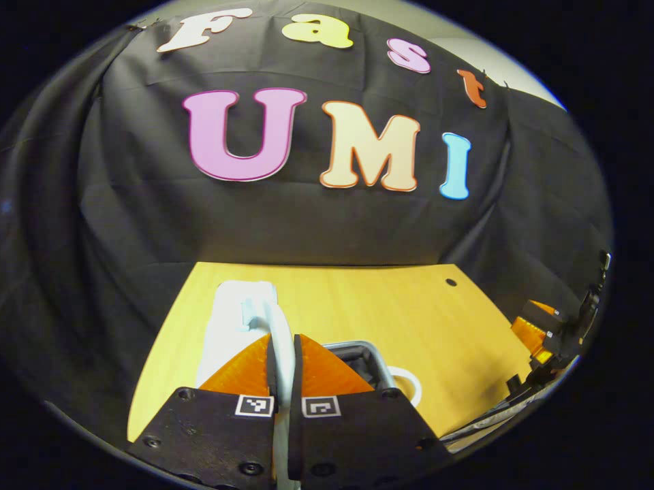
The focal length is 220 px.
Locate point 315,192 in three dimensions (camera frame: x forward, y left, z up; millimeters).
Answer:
(598, 30, 167)

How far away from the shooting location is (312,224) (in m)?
0.66

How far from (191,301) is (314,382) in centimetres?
58.7

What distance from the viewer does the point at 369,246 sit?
0.77 meters

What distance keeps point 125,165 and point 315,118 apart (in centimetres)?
55.2

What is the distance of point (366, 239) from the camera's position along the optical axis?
2.456 feet

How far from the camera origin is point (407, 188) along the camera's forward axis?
66.7 cm

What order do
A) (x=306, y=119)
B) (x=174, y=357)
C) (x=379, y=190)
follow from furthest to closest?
1. (x=379, y=190)
2. (x=306, y=119)
3. (x=174, y=357)

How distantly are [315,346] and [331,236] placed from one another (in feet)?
1.95

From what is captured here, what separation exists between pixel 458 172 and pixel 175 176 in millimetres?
946

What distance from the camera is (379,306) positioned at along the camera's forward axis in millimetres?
667

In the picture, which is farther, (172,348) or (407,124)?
(407,124)

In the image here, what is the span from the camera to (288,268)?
0.75 m

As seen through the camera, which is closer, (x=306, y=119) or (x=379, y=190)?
(x=306, y=119)

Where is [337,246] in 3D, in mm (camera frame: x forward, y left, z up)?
(733, -36, -4)

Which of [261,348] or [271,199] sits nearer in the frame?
[261,348]

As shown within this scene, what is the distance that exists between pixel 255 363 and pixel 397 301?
2.256 feet

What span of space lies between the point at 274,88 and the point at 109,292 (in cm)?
89.6

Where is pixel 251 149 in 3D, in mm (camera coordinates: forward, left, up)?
(480, 182, 279)

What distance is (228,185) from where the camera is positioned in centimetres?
51.8

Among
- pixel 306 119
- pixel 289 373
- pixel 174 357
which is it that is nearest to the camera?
pixel 289 373

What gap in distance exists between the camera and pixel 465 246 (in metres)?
0.88

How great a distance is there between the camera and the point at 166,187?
46.1cm
